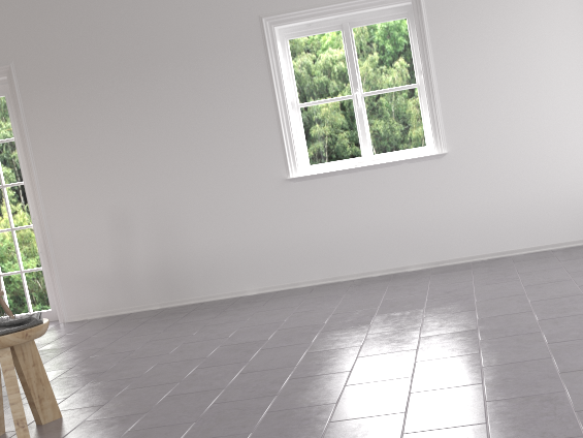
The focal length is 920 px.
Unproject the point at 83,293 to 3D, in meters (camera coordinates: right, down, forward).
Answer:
(-1.67, 0.61, 7.53)

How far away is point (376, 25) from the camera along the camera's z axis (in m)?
7.10

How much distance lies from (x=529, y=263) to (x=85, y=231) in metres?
3.51

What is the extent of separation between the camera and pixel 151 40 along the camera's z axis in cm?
722

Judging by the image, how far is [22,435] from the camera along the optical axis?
4067mm

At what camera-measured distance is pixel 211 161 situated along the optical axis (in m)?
7.23

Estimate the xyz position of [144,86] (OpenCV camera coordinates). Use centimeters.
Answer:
(-113, -102, 726)

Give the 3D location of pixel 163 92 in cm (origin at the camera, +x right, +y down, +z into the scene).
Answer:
(-98, -97, 724)

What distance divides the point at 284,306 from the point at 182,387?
77.8 inches

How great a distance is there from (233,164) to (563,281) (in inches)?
112

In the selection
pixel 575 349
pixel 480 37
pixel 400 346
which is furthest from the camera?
pixel 480 37

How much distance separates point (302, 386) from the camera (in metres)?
4.12

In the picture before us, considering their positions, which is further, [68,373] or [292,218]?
[292,218]

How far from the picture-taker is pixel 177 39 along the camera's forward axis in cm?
718

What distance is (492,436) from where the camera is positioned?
118 inches

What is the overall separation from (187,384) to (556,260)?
117 inches

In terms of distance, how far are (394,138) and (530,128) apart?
1061 millimetres

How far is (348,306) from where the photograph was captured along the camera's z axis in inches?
235

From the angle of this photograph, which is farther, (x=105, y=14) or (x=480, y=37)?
(x=105, y=14)

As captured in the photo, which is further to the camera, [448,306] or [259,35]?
[259,35]

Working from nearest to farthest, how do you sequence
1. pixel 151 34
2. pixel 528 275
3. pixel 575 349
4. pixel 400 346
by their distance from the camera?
pixel 575 349, pixel 400 346, pixel 528 275, pixel 151 34

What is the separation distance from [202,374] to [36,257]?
3503 mm

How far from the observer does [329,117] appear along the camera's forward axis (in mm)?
7239
